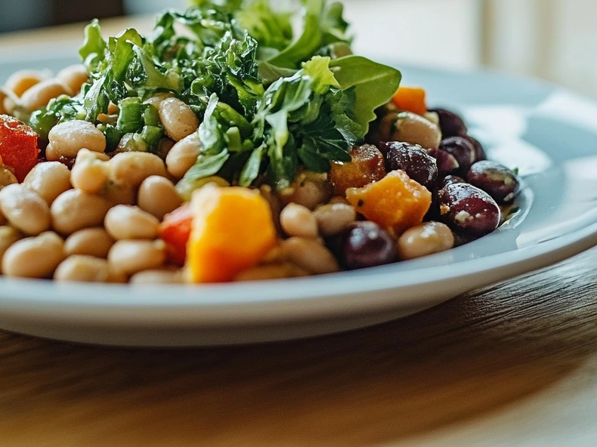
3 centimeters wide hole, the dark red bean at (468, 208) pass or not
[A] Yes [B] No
[A] Yes
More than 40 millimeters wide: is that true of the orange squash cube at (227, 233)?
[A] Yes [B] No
[B] No
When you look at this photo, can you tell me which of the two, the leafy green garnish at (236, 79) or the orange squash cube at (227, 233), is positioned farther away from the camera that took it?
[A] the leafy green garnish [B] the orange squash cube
[A] the leafy green garnish
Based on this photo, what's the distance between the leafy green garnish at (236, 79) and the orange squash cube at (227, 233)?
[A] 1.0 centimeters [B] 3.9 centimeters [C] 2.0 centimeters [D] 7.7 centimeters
[D] 7.7 centimeters
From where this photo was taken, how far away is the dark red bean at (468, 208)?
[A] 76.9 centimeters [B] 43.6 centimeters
[B] 43.6 centimeters
